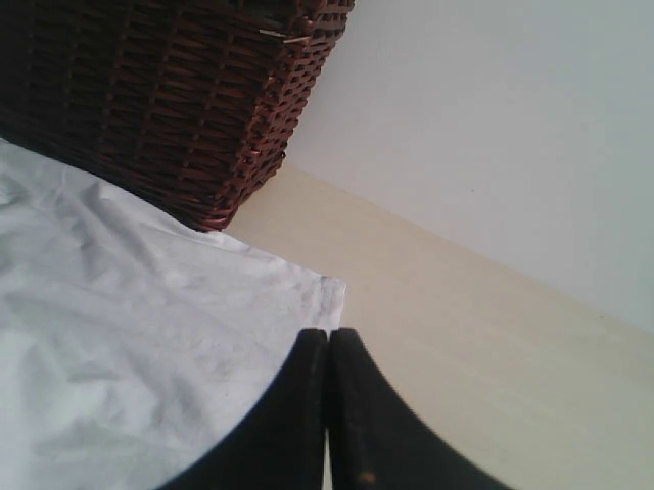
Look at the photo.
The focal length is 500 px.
How much distance separates the camera from the surface at (551, 22)? Use millimetres. 541 mm.
How much distance separates the camera from the surface at (578, 67)? Use millimetres. 555 mm.
How much distance separates the camera from the surface at (123, 121)? Use millimetres. 433 mm.
How much distance separates the camera from the surface at (166, 63)? Use millimetres. 399 mm.
